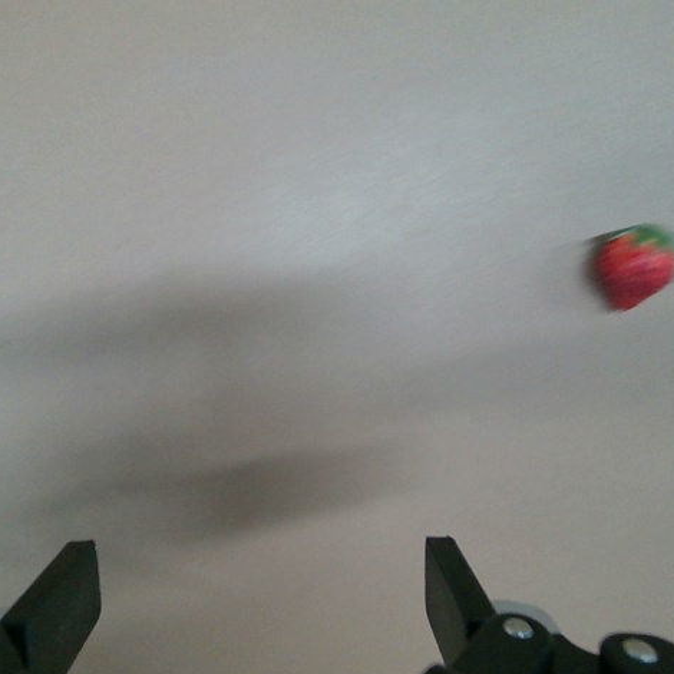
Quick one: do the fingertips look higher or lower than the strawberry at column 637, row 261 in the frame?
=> Lower
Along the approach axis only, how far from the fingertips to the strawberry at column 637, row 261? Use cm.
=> 9.1 centimeters
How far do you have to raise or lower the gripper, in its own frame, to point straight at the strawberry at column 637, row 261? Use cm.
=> 8.7 centimeters up
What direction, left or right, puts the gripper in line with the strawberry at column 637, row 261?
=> Right
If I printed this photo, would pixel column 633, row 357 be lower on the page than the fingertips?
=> No
